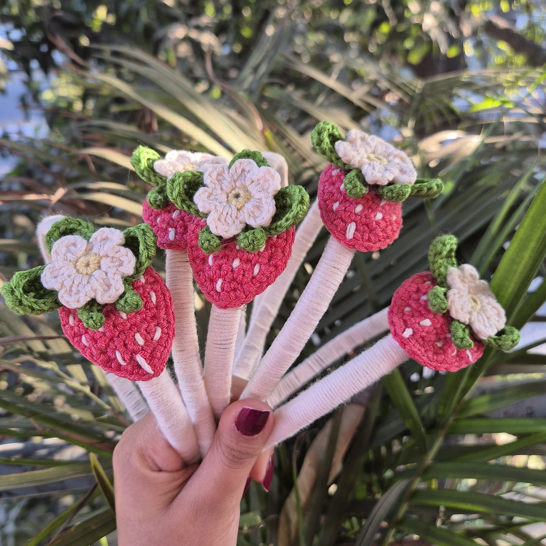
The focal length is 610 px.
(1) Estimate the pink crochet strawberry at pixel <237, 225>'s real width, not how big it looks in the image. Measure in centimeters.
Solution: My estimate is 5.1 centimeters.
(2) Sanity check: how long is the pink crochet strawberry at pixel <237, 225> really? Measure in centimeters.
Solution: About 7.3 centimeters.
